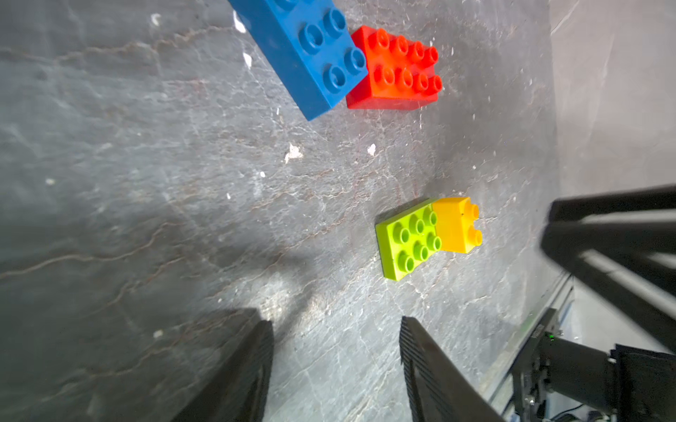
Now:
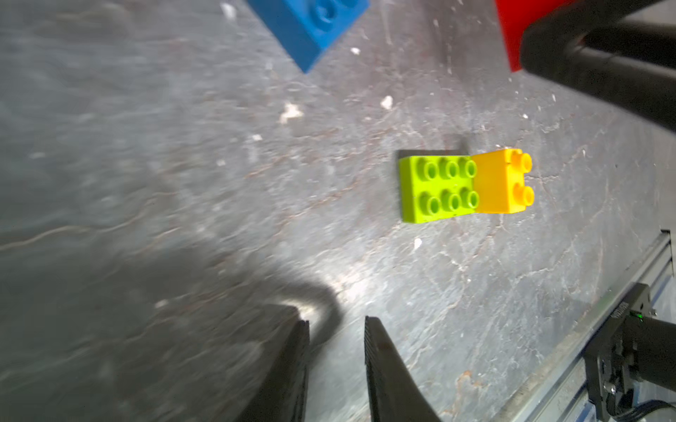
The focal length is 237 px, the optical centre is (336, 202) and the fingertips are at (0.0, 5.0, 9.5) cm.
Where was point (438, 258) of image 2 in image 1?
[405, 287]
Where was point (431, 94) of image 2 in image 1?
[406, 145]
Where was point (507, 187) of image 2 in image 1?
[463, 232]
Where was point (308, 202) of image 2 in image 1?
[302, 235]
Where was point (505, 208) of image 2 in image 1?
[462, 249]
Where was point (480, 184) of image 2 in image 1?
[441, 224]
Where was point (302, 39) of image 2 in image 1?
[314, 96]
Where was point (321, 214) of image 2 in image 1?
[312, 246]
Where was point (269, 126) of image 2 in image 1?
[273, 164]
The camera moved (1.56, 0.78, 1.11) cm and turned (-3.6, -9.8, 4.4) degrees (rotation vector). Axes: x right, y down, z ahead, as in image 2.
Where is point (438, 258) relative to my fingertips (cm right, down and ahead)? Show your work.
Same point in image 1: (405, 287)
Lens distortion: small
Without the rotation = (405, 287) rotated by (3.6, 9.8, -4.4) degrees = (456, 268)
Parallax in x = 456 − 438 = 18 px
Pixels from centre = 456 − 336 = 120 px
Depth = (focal length × move right − pixels from centre × move ahead) ÷ parallax = (237 × 1.56 − 120 × 1.11) ÷ 18 = (369.72 − 133.2) ÷ 18 = 236.52 ÷ 18 = 13.1 cm
Right of the camera = (x − centre x) × depth ÷ focal length = (438 − 336) × 13.1 ÷ 237 = 5.6 cm
Down from the camera = (y − centre y) × depth ÷ focal length = (258 − 202) × 13.1 ÷ 237 = 3.1 cm
Offset = (right, down, depth) − fingertips = (5.6, 3.1, 13.1) − (0.0, 5.0, 9.5) = (5.6, -1.9, 3.6) cm
Would closing now pinch that exact spot? no
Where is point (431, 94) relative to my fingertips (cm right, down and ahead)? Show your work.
Same point in image 1: (406, 145)
Lens distortion: small, but non-square pixels can throw off triangulation
Depth ≈ 13.7 cm
Right of the camera ≈ 5.5 cm
Down from the camera ≈ -5.8 cm
Offset = (right, down, depth) − fingertips = (5.5, -5.8, 13.7) − (0.0, 5.0, 9.5) = (5.5, -10.8, 4.2) cm
Would closing now pinch that exact spot? no
